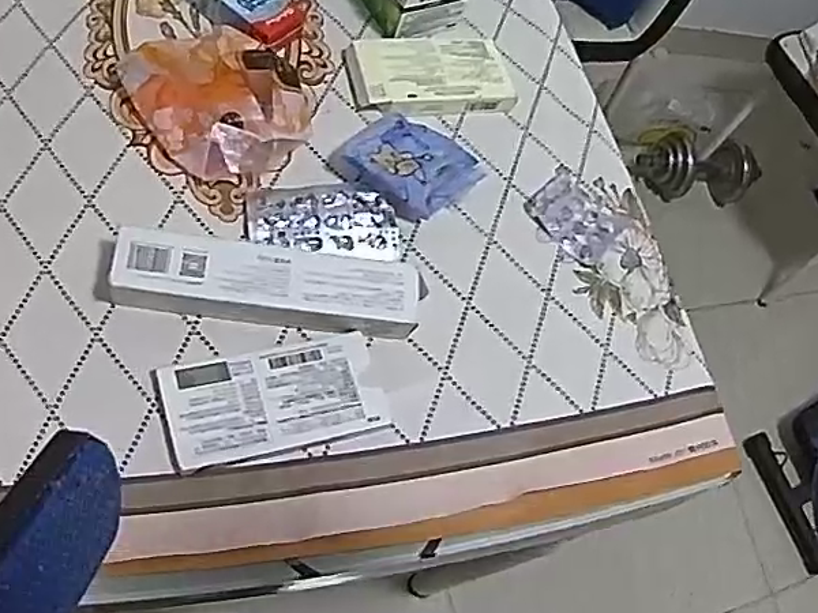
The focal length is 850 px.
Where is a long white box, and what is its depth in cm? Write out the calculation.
Location: (269, 279)
Edge pixels: (102, 264), (419, 302)
Apparent size = sqrt((419 - 102)^2 + (302 - 264)^2) = 319 px
Physical size: about 20.8 cm
Depth = focal length * physical size / apparent size = 850 * 20.8 / 319 = 55.4 cm
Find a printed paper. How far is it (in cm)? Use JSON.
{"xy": [276, 398], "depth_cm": 49.3}
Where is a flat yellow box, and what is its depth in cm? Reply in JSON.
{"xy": [432, 75], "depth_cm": 69.1}
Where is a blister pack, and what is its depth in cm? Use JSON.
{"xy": [323, 218], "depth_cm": 57.9}
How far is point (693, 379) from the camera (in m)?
0.604
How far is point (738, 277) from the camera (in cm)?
172.9
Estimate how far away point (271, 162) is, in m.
0.590
